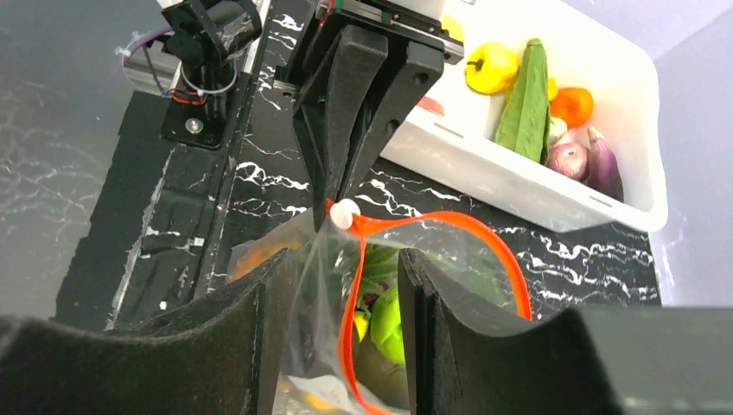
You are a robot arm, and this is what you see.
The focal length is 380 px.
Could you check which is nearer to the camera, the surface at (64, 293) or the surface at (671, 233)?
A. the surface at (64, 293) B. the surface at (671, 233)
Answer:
A
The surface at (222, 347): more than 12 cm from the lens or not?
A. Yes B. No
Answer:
B
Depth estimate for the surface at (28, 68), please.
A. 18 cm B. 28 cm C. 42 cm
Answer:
C
